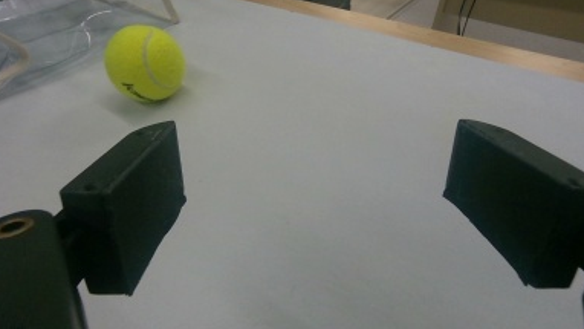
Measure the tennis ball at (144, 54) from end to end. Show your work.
True size ≈ 6.4 cm
Edge pixels: (144, 26), (144, 101)
Size in the image = 101 - 26 = 75 px
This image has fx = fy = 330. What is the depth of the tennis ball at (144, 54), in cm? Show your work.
Depth = focal length * true size / size in the image = 330 * 6.4 / 75 = 28.2 cm
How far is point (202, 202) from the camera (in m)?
0.222
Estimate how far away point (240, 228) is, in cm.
20.6
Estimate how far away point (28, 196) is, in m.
0.227
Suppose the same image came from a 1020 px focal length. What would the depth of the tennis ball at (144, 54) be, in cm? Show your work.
Depth = focal length * true size / size in the image = 1020 * 6.4 / 75 = 87.0 cm
